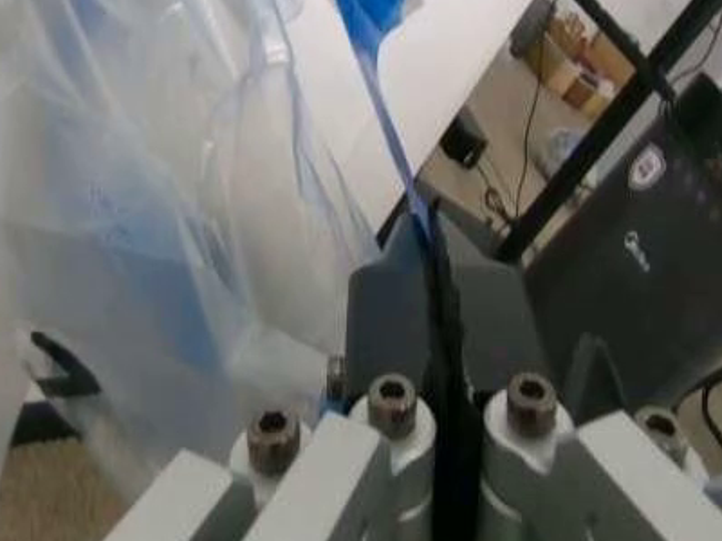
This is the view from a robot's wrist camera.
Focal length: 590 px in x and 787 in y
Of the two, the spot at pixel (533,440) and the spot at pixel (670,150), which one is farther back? the spot at pixel (670,150)
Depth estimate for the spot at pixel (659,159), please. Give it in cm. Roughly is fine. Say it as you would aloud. sixty-five centimetres
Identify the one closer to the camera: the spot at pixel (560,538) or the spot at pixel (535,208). the spot at pixel (560,538)
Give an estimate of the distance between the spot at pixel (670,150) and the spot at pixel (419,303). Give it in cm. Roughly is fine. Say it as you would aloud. sixty-four centimetres
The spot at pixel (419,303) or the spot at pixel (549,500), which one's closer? the spot at pixel (549,500)
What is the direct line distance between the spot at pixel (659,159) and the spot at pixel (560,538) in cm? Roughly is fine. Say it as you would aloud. sixty-six centimetres
